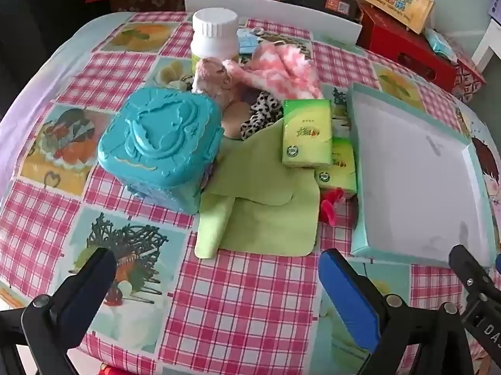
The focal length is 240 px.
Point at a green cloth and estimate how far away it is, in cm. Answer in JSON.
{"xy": [259, 205], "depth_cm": 21.8}
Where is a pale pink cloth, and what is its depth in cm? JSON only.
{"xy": [278, 70], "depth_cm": 24.2}
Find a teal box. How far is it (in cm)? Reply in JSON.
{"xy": [161, 142], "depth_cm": 15.0}
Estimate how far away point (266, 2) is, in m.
0.398
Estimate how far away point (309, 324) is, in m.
0.169
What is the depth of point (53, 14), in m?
0.414
